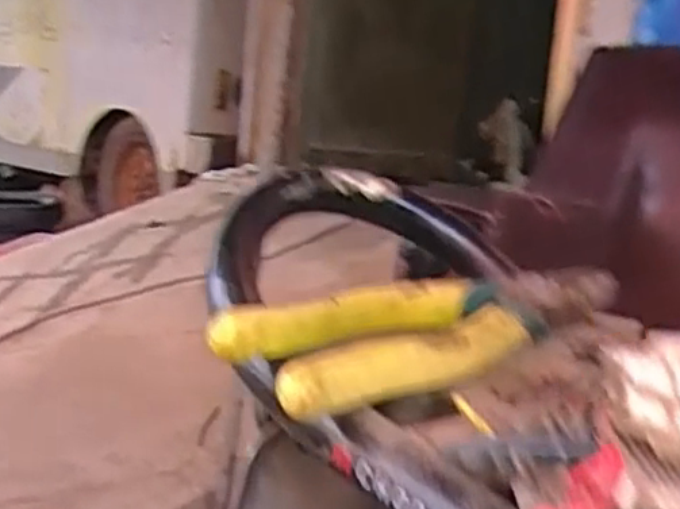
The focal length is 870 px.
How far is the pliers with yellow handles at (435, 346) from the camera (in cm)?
31.6
